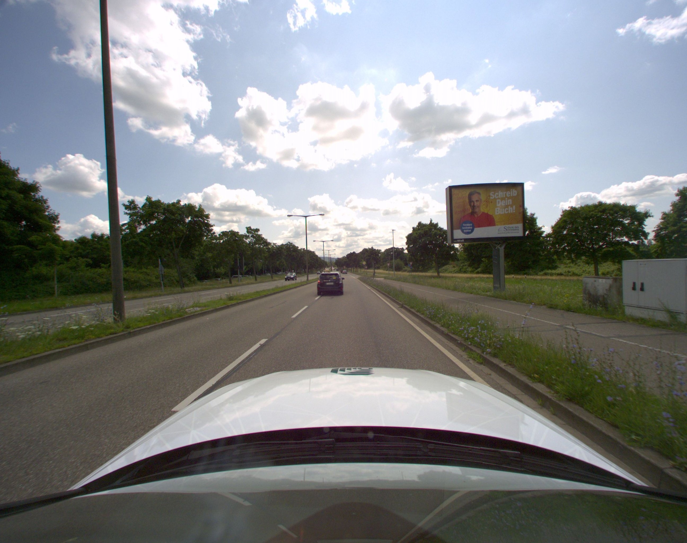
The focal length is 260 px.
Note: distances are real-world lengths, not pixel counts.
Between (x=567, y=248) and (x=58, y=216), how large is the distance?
2276 inches

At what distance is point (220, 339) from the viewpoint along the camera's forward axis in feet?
19.6

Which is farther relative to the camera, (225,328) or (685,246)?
(685,246)

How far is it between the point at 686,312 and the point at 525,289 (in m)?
5.69

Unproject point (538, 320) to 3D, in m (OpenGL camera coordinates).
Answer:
(4.82, -1.25, -6.49)

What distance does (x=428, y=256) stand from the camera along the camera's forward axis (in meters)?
52.5

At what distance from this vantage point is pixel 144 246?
24.7m

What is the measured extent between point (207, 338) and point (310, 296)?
35.4 feet

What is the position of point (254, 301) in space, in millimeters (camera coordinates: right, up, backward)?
(-5169, -1691, -14229)

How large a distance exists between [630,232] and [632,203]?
14.3ft

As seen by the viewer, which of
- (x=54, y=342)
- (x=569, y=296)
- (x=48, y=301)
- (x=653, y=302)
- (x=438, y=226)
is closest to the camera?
(x=54, y=342)

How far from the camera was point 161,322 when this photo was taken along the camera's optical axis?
7292mm

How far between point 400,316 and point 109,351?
7.45 metres

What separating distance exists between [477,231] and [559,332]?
8386 mm

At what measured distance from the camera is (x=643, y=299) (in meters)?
5.86

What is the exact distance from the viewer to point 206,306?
35.0 feet

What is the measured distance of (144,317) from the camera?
24.4ft

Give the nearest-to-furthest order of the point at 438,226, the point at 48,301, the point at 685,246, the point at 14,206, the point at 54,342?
the point at 54,342
the point at 48,301
the point at 14,206
the point at 685,246
the point at 438,226

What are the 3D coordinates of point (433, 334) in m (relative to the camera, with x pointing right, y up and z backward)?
(2.07, -1.54, -6.21)

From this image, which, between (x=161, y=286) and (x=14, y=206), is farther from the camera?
(x=161, y=286)

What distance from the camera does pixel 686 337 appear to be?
177 inches

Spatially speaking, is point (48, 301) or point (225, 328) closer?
point (225, 328)

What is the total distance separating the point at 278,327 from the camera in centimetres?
722
